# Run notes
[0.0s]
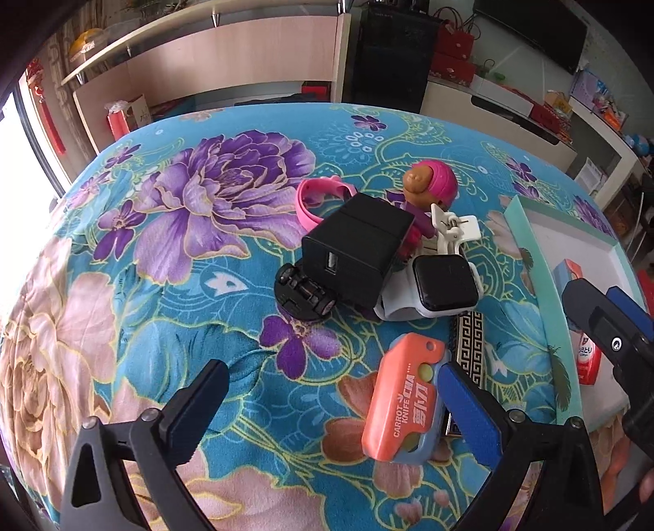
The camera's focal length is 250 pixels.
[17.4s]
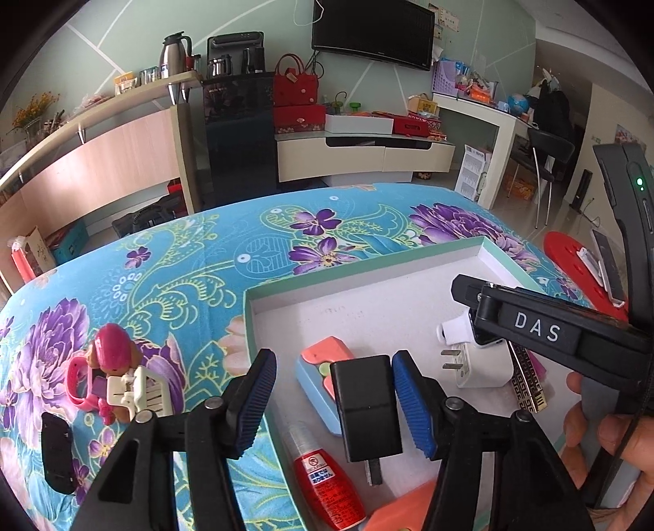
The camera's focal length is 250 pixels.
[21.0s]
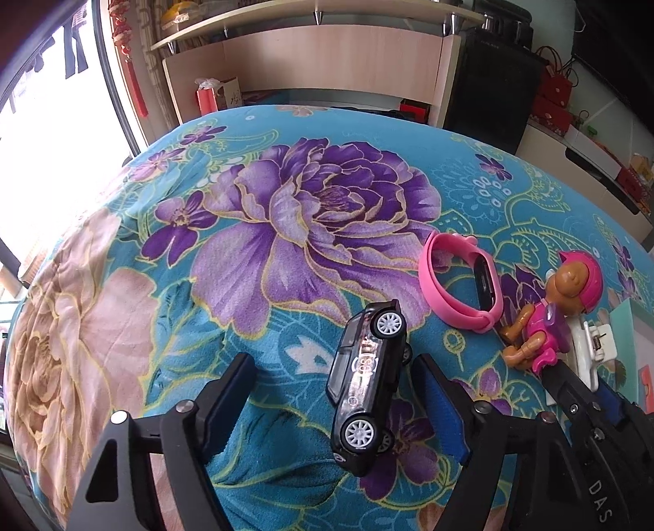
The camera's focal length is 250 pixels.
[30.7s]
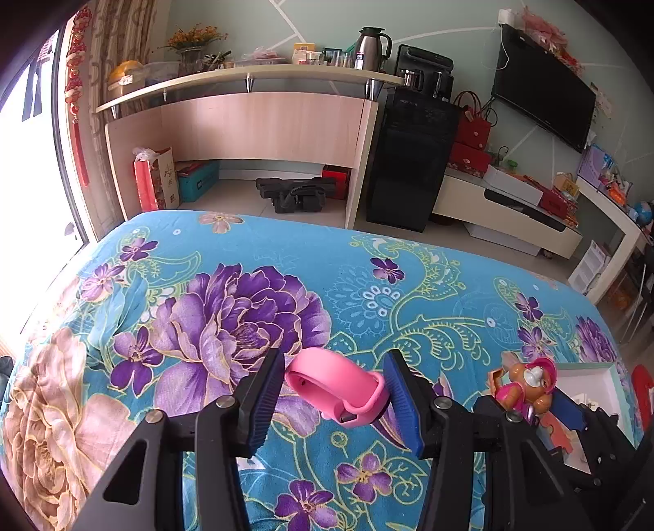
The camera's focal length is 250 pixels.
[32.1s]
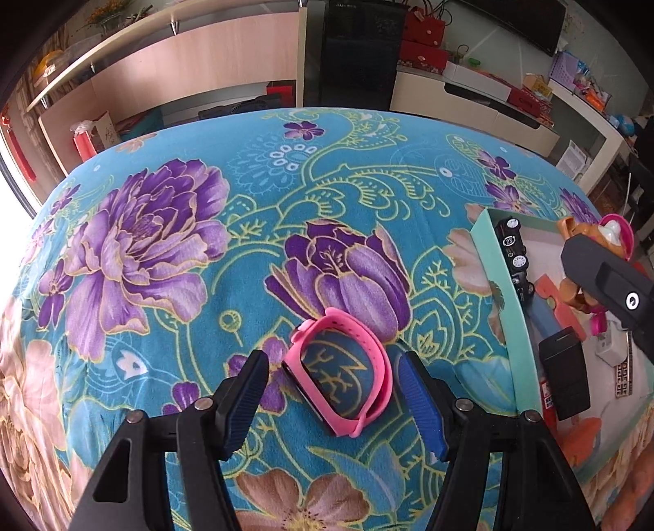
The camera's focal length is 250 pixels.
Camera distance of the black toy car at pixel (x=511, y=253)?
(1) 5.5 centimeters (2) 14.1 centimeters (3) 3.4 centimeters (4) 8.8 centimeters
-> 2
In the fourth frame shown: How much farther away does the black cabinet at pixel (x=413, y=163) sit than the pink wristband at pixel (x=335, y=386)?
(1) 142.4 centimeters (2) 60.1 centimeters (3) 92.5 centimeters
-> 3
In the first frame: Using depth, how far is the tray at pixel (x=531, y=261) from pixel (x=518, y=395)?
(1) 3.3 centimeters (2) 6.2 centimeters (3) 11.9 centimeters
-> 3
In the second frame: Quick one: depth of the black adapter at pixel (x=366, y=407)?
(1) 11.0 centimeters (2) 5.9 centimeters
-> 1
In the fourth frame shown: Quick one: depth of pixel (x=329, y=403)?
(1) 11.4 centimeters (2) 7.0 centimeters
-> 1
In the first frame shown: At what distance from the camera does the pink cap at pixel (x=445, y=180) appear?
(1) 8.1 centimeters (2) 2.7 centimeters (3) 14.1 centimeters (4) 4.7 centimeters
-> 3
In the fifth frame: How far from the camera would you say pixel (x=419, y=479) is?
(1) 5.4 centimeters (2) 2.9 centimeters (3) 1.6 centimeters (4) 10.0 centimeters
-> 4
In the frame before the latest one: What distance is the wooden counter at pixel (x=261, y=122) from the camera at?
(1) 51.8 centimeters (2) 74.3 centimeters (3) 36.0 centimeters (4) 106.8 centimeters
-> 4
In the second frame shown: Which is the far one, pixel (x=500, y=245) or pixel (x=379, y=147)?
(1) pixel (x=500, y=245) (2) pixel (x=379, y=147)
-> 2
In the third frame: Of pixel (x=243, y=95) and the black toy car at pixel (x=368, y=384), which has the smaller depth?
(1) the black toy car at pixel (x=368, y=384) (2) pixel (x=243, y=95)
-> 1
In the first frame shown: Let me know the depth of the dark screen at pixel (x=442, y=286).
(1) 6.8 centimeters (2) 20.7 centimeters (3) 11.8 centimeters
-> 3
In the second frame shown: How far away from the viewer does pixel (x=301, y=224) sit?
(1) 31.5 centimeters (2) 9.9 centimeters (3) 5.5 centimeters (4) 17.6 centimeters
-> 1
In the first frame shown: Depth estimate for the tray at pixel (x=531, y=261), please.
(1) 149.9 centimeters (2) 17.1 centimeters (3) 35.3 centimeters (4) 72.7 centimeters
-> 2
